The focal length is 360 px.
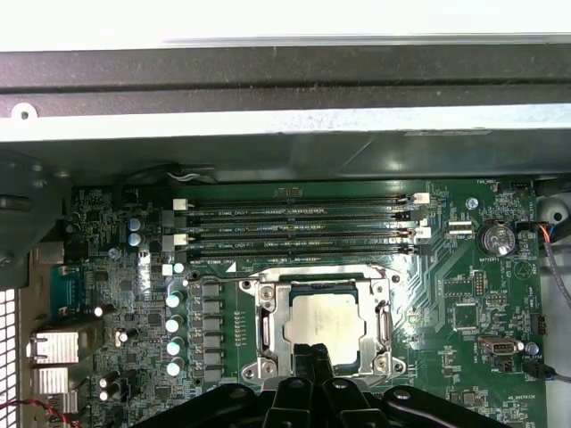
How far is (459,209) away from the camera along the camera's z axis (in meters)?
0.227

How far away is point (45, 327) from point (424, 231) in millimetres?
223

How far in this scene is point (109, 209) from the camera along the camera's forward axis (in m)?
0.221

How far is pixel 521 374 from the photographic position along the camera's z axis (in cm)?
22.5

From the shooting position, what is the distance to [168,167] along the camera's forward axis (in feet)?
0.604

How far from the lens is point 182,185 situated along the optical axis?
0.729 ft

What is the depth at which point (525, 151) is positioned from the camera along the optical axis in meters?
0.154

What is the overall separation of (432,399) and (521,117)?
3.10 inches

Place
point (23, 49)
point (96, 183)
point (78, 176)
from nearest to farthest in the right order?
point (23, 49) < point (78, 176) < point (96, 183)

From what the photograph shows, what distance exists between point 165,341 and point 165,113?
0.595ft

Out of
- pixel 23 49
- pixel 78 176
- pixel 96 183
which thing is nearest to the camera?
pixel 23 49

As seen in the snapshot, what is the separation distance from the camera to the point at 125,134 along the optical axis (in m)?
0.074

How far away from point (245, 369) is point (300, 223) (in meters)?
0.097

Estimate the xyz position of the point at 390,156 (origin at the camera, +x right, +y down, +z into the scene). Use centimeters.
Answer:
(4.9, -2.9, 16.2)

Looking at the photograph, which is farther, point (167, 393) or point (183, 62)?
point (167, 393)

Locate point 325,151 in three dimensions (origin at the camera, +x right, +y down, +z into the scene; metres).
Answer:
(0.017, -0.028, 0.148)

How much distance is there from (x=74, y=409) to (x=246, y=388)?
15.9 cm

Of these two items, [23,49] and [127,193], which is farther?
[127,193]

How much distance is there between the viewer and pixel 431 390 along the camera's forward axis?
0.222 m

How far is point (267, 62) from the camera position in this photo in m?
0.074

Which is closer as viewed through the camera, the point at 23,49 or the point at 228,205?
the point at 23,49

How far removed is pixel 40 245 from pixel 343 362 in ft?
0.609

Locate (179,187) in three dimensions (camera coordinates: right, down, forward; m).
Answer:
(-0.066, -0.020, 0.222)
